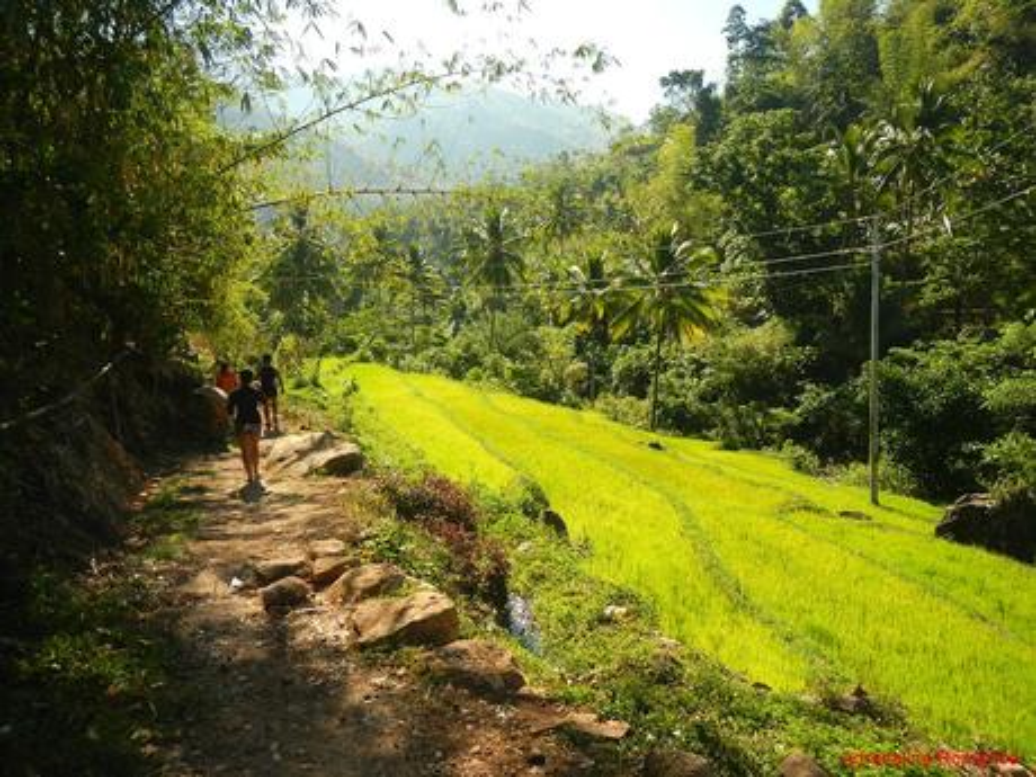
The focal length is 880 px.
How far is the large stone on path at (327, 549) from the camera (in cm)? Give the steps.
Endpoints: (307, 550), (347, 546)
Actual span ~ 38.5 cm
Span in pixels = sqrt((347 - 307)**2 + (550 - 546)**2) = 40 px
Depth = focal length * actual span / span in pixels = 880 * 38.5 / 40 = 847.0 cm
